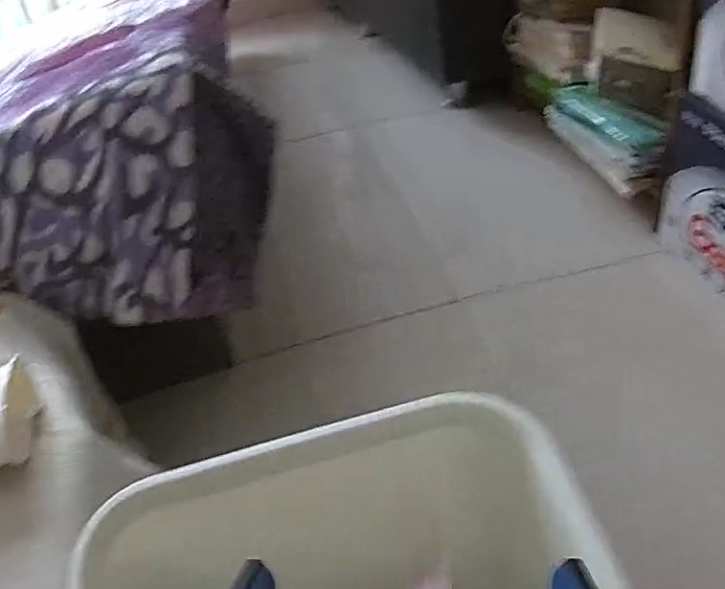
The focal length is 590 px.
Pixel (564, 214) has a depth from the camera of eighty-four centimetres.
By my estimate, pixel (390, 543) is thirty centimetres from the camera.
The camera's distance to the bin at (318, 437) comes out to twenty-six centimetres.
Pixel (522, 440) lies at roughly twenty-five centimetres from the camera.
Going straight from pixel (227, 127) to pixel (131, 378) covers thirty-one centimetres.
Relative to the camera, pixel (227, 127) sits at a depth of fifty-four centimetres.
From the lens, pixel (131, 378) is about sixty-five centimetres away.
